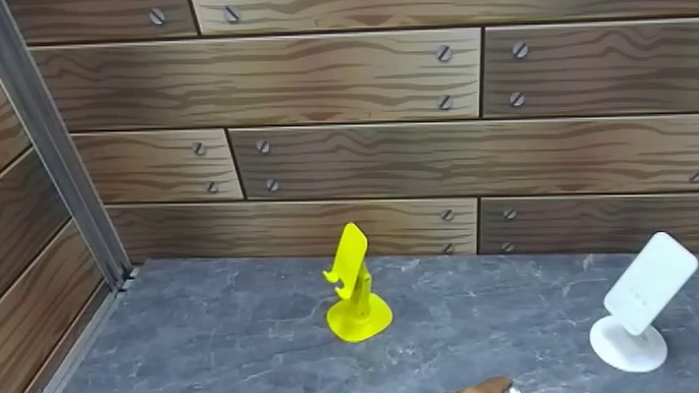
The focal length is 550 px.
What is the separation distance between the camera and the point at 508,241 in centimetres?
84.4

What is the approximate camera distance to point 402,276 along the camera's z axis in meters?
0.84

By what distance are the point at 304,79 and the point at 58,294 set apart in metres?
0.49

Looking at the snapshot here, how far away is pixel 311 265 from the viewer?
2.946 ft

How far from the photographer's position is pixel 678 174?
73.9 cm

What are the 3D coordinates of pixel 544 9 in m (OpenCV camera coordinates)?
(0.229, -0.219, 0.641)

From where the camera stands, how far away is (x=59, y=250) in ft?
2.81

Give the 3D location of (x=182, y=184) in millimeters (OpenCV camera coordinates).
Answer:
(-248, -18, 863)

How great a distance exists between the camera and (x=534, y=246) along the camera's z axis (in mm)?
836

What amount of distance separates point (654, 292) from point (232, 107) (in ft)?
1.93

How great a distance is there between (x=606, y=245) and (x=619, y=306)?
18.5cm

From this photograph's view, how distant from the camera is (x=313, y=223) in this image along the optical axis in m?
0.88

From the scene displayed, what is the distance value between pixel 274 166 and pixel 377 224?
0.599 ft

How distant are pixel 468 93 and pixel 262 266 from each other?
16.83 inches

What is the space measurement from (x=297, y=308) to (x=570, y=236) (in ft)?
1.40

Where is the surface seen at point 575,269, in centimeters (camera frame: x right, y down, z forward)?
(34.0, 11.1, 80.2)

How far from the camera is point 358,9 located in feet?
2.21

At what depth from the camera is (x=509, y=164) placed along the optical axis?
763 millimetres
